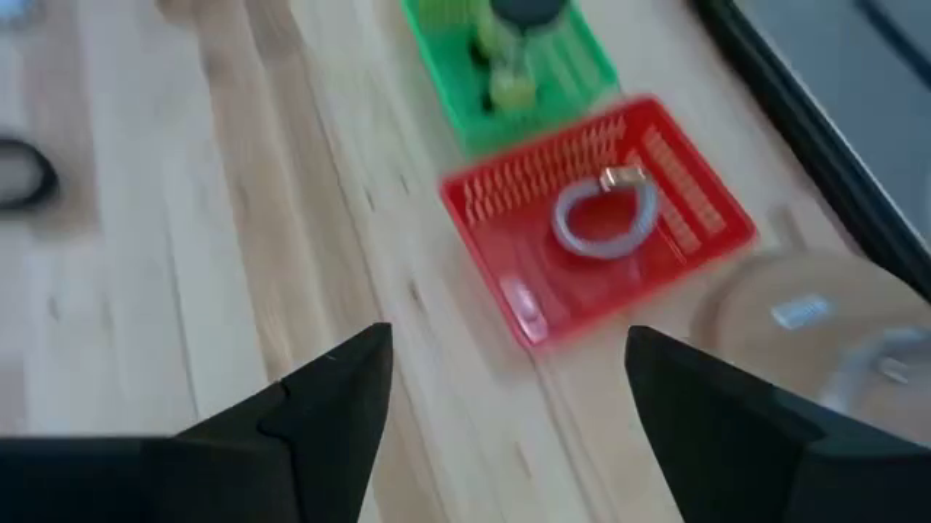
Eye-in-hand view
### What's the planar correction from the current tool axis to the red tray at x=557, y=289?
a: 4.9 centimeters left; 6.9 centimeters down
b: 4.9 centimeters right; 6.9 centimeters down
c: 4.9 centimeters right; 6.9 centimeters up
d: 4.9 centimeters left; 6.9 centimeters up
b

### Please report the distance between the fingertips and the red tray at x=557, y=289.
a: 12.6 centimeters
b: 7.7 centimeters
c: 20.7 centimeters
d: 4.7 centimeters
c

